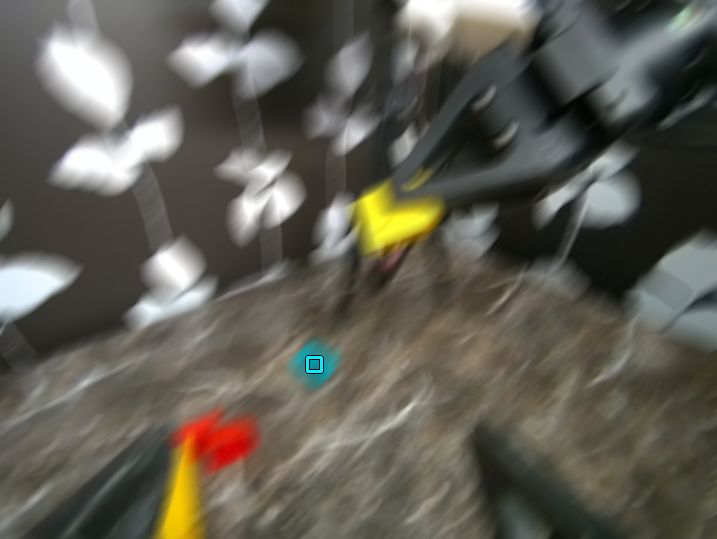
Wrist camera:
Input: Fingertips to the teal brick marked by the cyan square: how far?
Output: about 0.317 m
